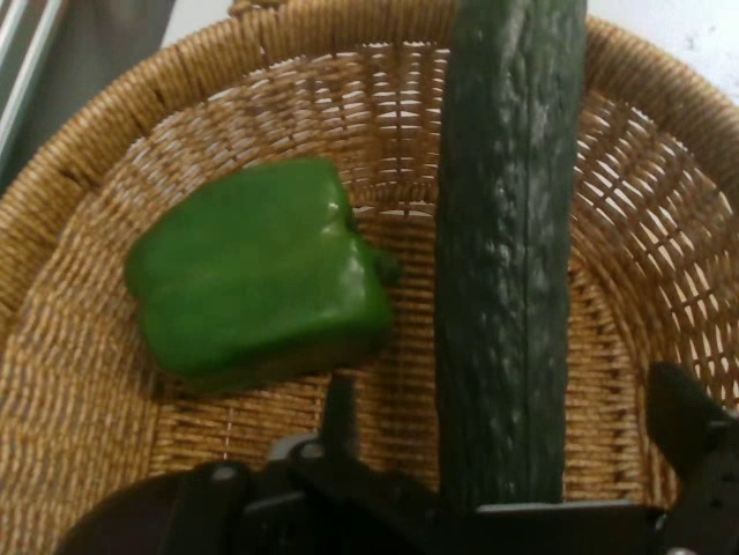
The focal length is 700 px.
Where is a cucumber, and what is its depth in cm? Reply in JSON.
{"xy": [509, 254], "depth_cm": 18.5}
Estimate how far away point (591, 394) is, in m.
0.252
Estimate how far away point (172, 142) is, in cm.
26.0
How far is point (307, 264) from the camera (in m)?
0.218
